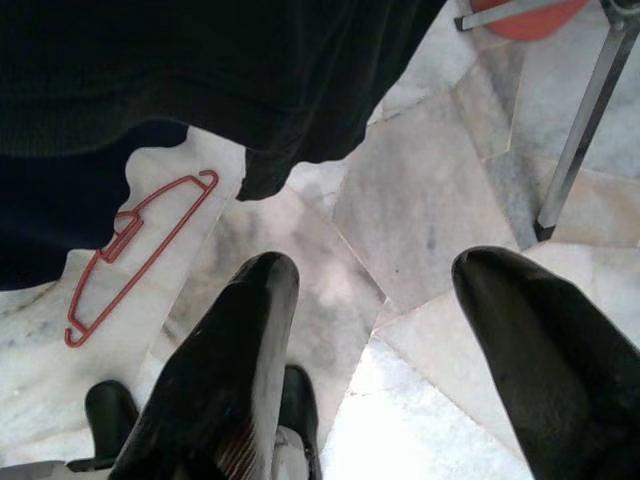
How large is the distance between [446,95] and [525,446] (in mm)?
732

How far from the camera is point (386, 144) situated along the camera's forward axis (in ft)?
2.312

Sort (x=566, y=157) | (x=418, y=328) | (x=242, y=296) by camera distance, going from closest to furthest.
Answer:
(x=242, y=296), (x=566, y=157), (x=418, y=328)

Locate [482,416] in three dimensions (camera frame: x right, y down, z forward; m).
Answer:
(0.252, 0.278, 0.634)

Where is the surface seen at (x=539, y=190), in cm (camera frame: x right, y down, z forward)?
(37.5, -8.2, 69.5)

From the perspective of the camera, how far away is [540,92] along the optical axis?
0.724 meters

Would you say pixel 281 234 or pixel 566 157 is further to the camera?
pixel 281 234

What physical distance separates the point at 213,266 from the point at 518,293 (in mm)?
632

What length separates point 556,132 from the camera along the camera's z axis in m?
0.713

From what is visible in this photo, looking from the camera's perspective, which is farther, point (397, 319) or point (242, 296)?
point (397, 319)

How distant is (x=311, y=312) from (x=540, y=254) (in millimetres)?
395

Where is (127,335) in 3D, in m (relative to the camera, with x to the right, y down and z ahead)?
(-0.309, 0.156, 0.650)

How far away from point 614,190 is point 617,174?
3.0 cm

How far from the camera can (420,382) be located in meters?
0.641

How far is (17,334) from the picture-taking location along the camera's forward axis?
25.60 inches

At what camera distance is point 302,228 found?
0.681 m

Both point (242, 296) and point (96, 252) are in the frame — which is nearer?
point (242, 296)

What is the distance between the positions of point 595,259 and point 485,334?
0.727 metres

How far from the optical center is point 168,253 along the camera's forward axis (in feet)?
2.204

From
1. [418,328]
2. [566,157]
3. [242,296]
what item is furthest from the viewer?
[418,328]

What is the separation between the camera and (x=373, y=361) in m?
0.646

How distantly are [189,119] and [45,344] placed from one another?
699mm

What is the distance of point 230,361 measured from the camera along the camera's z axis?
61 millimetres
